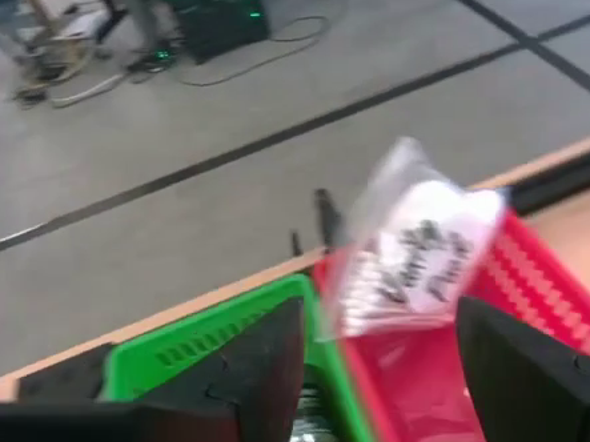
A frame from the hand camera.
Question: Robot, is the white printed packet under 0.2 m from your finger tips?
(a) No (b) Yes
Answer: b

